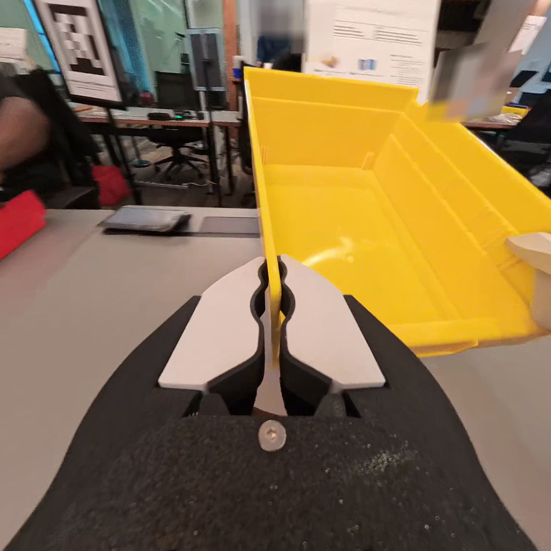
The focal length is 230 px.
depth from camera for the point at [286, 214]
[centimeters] The point at [286, 214] sits about 27.1 cm away.
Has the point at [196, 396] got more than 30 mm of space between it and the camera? Yes.
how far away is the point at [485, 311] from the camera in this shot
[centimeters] 20.2 cm from the camera.
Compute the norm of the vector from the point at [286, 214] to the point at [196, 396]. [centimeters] Around 23.6 cm, point to point.
